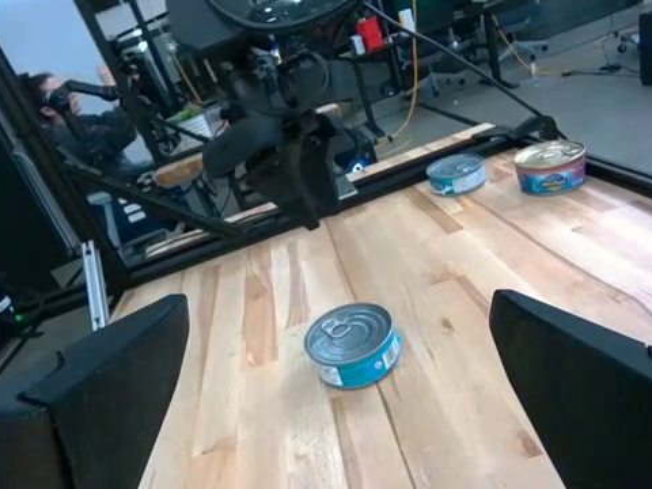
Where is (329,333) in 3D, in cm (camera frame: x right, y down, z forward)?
(0.3, 8.5, 42.5)

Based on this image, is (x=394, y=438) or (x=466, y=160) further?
(x=466, y=160)

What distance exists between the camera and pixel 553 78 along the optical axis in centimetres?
416.3

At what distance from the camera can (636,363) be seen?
0.233 feet

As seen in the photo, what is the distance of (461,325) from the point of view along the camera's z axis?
0.425m

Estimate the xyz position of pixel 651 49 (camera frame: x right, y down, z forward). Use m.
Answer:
(2.229, -1.337, 3.102)

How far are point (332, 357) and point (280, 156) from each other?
179 millimetres

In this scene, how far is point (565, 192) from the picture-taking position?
579 millimetres

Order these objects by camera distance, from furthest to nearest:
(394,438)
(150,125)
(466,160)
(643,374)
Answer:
(150,125), (466,160), (394,438), (643,374)

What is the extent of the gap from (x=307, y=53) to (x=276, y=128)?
8.0 centimetres

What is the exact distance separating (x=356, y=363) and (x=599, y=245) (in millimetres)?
286

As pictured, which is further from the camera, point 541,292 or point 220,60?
point 541,292

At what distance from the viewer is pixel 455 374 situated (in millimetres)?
376

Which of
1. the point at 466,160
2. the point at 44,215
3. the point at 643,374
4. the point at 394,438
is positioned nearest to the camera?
the point at 643,374

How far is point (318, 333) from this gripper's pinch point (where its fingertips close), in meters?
0.326

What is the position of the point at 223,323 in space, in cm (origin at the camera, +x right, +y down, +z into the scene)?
(-13.2, 10.2, 56.5)

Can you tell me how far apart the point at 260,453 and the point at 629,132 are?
307.7cm

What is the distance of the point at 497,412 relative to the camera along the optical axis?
33.2 cm

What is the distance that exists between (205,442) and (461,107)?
13.414 feet

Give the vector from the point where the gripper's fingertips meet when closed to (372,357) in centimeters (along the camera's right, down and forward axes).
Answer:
(3.3, 7.9, 27.5)

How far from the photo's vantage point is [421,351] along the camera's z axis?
0.412 metres

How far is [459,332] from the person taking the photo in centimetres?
41.9

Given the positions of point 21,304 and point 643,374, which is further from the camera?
point 21,304

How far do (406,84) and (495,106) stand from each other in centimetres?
151.1

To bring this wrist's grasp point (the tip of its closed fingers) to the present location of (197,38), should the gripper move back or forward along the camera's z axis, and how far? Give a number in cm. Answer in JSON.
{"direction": "forward", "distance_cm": 20.2}

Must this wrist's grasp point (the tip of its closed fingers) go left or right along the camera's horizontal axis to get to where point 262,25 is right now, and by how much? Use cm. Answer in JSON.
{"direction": "left", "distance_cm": 5.4}

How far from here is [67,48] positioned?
3.460 metres
